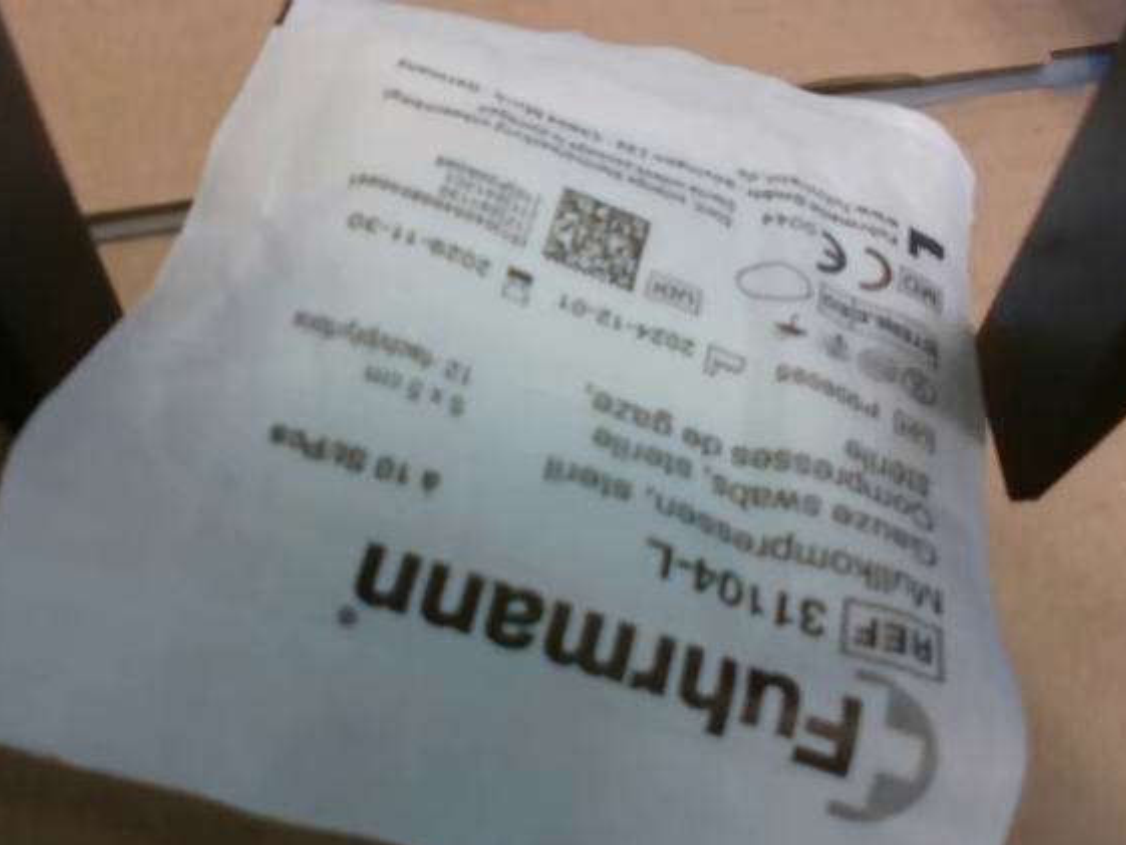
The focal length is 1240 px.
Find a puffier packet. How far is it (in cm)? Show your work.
Pixel: (500, 516)
Endpoints: (120, 325), (989, 591)
Apparent size = sqrt((989 - 120)**2 + (591 - 325)**2) = 909 px
Physical size ~ 6.8 cm
Depth = focal length * physical size / apparent size = 1240 * 6.8 / 909 = 9.3 cm
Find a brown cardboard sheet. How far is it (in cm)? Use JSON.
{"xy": [135, 79], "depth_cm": 14.7}
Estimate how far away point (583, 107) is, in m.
0.113
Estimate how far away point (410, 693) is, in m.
0.082
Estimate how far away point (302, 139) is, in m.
0.104
